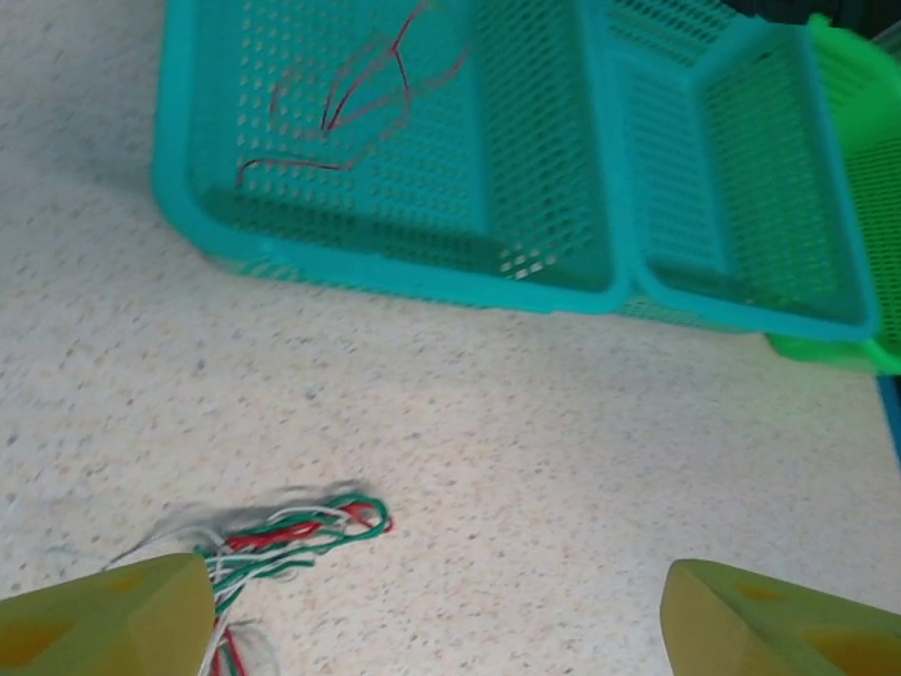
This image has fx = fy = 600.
Exercise: find the lateral displacement from the fingertips to the teal basket at x=620, y=152.
A) 4.6 in right
B) 4.6 in left
Answer: A)
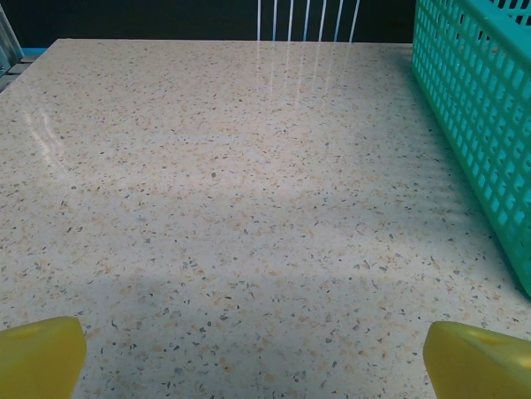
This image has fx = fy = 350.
Exercise: find the lateral displacement from the fingertips to the teal basket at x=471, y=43.
A) 5.4 in left
B) 5.4 in right
Answer: B)
